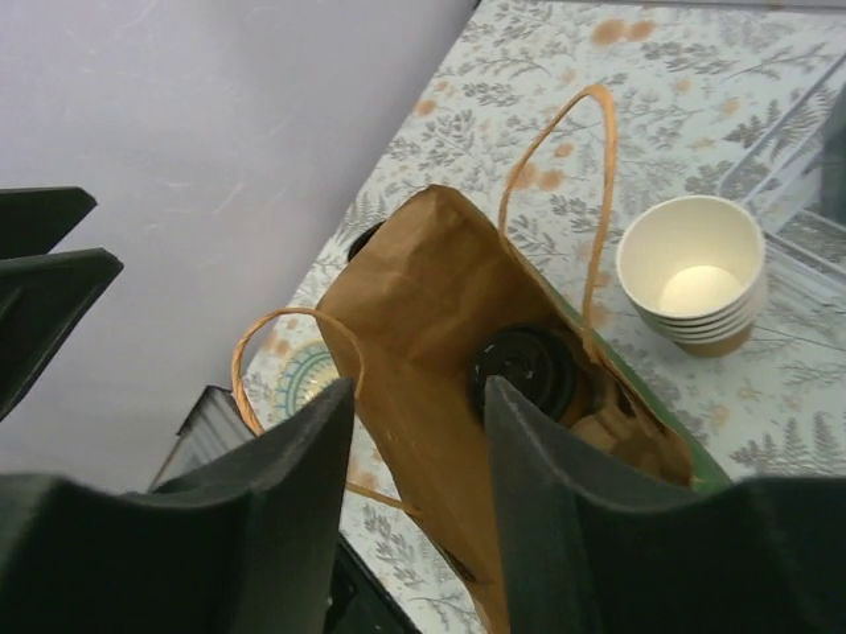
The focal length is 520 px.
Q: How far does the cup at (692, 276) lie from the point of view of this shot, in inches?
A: 13.1
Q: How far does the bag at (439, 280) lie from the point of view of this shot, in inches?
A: 14.1
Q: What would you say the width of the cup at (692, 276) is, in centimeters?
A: 10.1
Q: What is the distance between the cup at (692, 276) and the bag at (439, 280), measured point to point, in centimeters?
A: 16.5
